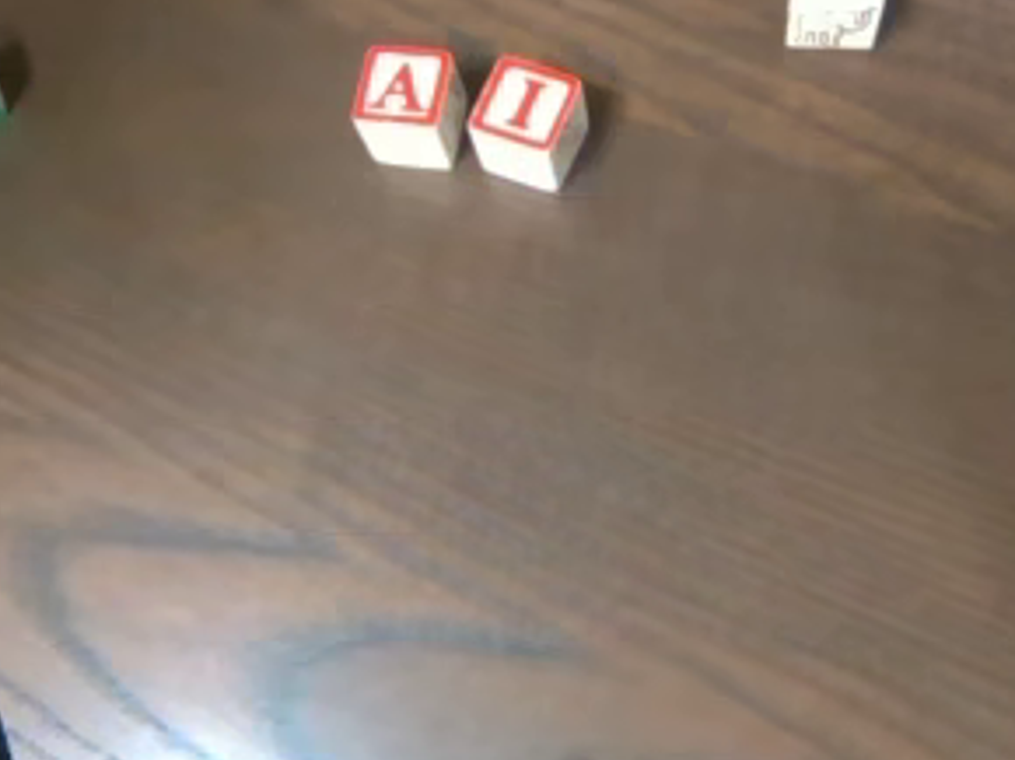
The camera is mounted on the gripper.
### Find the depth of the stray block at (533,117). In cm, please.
About 37.3 cm

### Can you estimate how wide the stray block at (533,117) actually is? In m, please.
About 0.036 m

